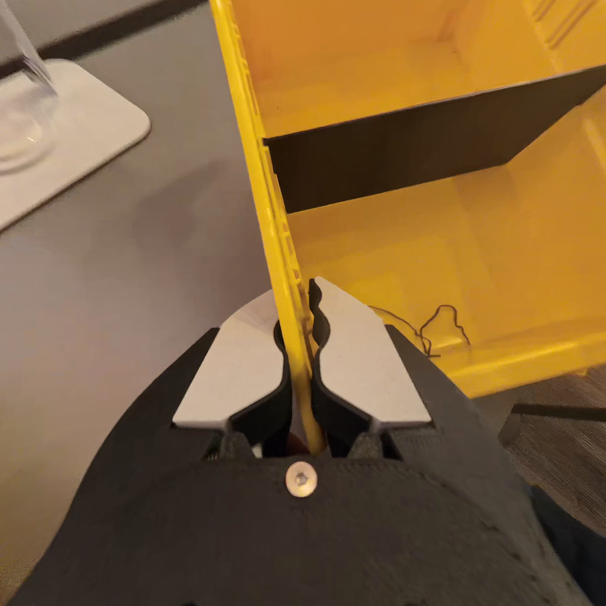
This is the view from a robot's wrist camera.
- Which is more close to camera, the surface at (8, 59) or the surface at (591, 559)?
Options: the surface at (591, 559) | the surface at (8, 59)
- the surface at (591, 559)
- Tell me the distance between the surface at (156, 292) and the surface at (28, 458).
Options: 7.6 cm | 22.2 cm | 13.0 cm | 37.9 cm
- 13.0 cm
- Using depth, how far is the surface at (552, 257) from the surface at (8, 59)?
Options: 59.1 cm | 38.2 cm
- 59.1 cm
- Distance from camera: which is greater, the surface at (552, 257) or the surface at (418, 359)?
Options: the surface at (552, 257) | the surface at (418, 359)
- the surface at (552, 257)
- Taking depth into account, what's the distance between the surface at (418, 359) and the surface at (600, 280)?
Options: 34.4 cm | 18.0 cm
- 18.0 cm
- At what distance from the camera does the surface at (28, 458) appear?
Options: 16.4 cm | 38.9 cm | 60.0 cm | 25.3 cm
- 16.4 cm
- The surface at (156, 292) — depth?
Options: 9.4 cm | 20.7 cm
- 20.7 cm
